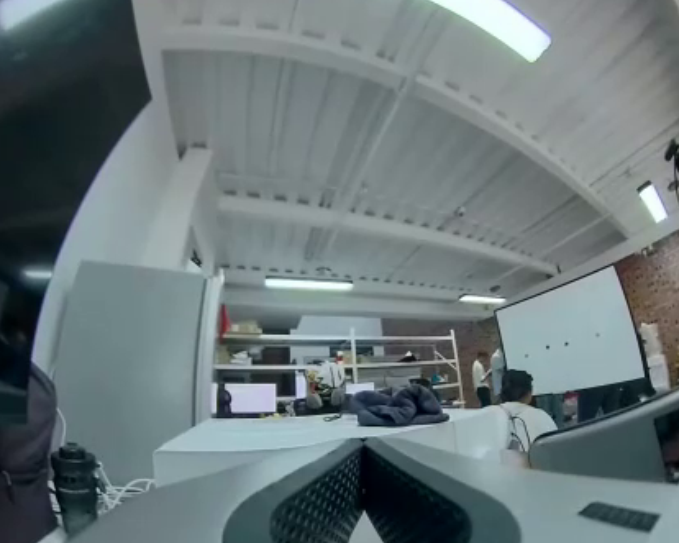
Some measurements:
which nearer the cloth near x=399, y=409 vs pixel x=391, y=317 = cloth near x=399, y=409
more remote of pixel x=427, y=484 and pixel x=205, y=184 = pixel x=205, y=184
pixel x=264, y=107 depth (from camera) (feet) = 5
